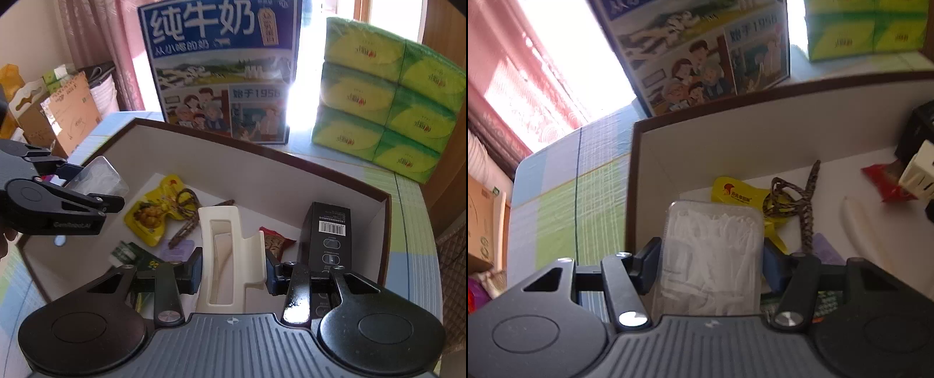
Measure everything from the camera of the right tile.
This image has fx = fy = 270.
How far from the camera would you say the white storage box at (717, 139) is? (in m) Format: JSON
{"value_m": 0.234}
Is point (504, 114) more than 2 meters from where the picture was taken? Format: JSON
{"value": false}
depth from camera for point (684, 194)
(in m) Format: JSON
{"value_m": 0.297}
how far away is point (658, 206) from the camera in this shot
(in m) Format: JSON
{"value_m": 0.221}
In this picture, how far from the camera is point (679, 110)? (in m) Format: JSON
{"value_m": 0.210}
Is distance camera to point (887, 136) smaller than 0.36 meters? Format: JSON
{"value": true}
